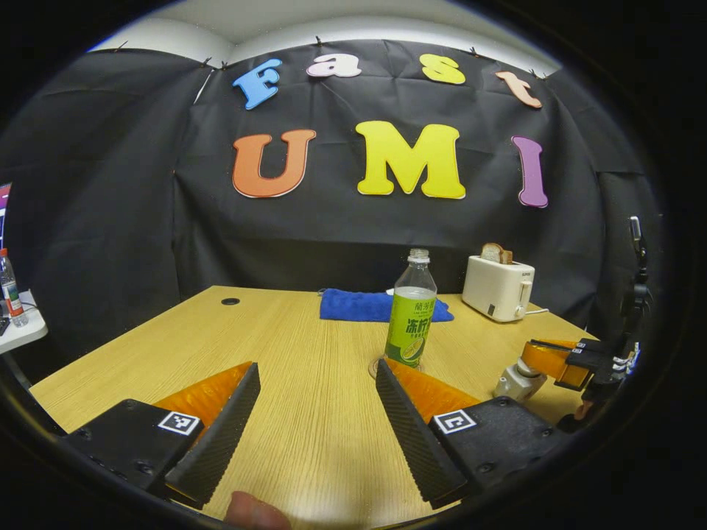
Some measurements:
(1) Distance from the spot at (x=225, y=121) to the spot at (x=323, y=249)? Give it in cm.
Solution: Roughly 68 cm
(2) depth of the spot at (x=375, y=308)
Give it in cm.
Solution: Roughly 57 cm
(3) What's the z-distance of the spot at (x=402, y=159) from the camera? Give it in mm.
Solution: Roughly 646 mm
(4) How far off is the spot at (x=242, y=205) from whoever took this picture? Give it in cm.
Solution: Roughly 65 cm
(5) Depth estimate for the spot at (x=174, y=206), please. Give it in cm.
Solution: Roughly 62 cm
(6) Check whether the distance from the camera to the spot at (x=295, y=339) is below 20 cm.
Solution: No
